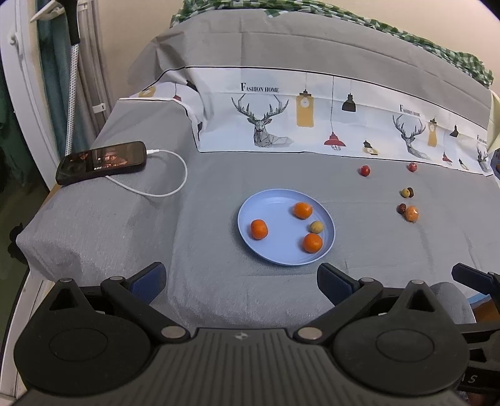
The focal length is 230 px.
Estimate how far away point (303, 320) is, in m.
0.337
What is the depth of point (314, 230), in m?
0.448
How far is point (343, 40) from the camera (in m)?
0.578
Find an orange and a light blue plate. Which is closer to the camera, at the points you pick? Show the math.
Orange: pixel (313, 243), depth ≈ 41.1 cm
Light blue plate: pixel (271, 206), depth ≈ 49.8 cm
Compare the depths: 41.1 < 49.8
Closer: orange
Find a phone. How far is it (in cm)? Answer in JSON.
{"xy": [120, 158], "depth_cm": 33.3}
